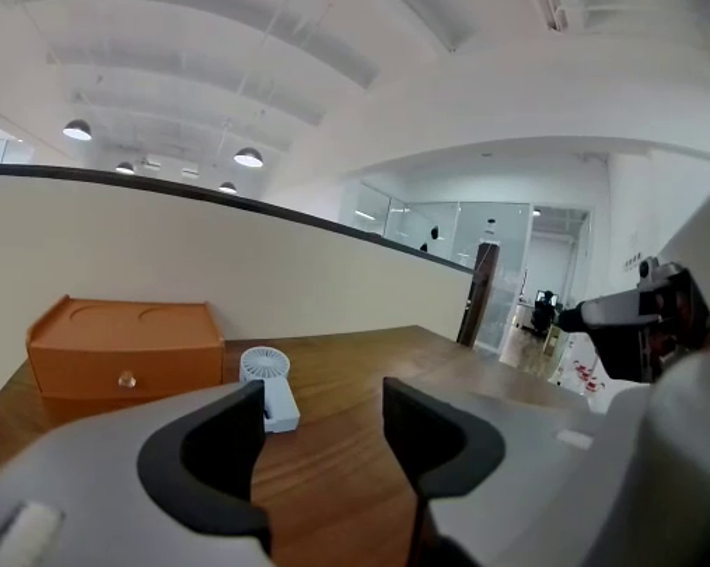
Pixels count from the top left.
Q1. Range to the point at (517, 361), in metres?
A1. About 2.65 m.

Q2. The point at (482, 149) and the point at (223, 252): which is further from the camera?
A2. That would be the point at (482, 149).

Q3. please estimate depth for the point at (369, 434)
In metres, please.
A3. I'd estimate 0.24 m.

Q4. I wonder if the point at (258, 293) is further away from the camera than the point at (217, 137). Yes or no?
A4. No

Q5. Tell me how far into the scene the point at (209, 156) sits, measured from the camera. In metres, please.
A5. The depth is 3.77 m.

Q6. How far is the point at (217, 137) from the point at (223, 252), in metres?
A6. 5.15 m

